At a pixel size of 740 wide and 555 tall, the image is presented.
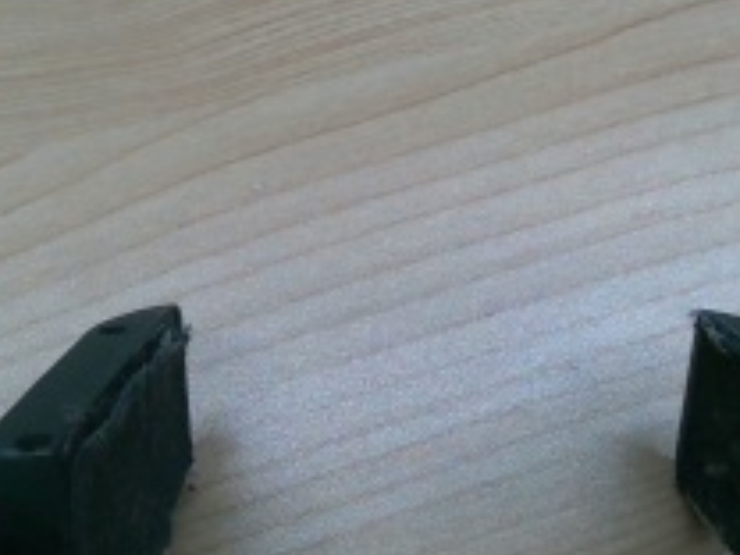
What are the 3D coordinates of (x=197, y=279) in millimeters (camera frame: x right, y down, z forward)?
(-28, 0, 124)

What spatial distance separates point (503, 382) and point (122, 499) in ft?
0.210

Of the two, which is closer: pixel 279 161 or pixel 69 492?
pixel 69 492

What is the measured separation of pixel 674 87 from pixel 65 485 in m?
0.133

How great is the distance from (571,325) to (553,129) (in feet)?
0.133

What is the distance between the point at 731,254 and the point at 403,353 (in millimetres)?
59

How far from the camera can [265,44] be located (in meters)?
0.152

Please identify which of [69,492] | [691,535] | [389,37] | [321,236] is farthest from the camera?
[389,37]

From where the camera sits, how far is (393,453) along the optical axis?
111 millimetres

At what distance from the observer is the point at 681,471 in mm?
109

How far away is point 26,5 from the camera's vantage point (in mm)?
156

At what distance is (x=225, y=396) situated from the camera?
11.4 cm

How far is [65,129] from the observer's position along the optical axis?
0.139 metres

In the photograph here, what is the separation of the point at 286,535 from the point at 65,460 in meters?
0.051

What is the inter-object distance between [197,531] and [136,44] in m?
0.095

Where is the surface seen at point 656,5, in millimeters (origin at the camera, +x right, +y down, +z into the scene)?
(59, -56, 162)

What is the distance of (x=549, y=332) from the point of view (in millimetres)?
122

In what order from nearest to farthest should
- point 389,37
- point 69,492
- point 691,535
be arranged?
point 69,492, point 691,535, point 389,37

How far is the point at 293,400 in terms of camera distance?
11.4 centimetres

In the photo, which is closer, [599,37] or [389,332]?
[389,332]

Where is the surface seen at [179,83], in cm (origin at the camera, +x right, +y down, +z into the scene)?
(-3.6, -3.6, 14.6)

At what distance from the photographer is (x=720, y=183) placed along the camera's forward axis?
13.8 centimetres

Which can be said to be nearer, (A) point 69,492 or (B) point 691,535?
(A) point 69,492
